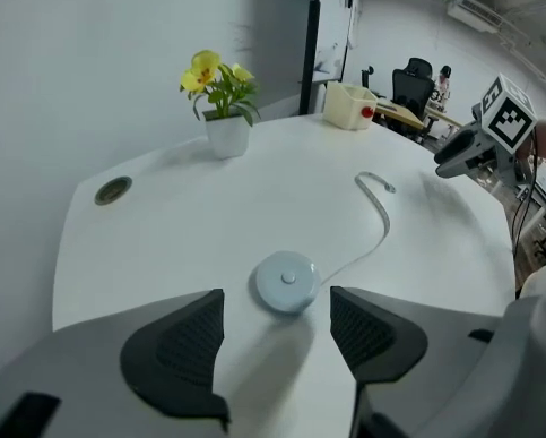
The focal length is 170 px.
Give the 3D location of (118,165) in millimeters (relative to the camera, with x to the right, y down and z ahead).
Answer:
(-303, -97, 255)

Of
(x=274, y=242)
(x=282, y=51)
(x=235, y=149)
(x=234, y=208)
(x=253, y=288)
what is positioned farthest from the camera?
(x=282, y=51)

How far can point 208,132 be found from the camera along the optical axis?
222mm

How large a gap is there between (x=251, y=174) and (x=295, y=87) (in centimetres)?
138.2

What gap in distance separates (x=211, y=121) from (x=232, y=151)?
61mm

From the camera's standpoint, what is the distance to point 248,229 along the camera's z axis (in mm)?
182

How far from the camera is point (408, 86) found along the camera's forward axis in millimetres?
1231

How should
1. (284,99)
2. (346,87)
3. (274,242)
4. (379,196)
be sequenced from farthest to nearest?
(284,99) > (346,87) > (379,196) > (274,242)

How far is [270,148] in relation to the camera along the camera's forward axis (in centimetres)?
29.8

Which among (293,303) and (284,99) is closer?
(293,303)

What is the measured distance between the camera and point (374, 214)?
0.662 ft

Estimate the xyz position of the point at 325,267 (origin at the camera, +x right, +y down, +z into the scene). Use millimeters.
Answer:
(49, 47, 156)

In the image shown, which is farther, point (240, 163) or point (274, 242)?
point (240, 163)

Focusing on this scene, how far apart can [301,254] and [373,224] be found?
0.10 m

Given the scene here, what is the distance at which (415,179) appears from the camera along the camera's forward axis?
26.4cm

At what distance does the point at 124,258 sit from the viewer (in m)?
0.15

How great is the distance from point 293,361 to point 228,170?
244 millimetres

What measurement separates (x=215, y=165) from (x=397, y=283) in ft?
0.94

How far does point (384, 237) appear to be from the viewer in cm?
17.9

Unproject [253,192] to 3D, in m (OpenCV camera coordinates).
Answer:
(-0.025, -0.034, 0.219)

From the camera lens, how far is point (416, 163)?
1.006ft

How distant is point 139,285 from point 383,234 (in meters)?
0.26

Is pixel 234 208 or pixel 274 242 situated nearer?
pixel 274 242
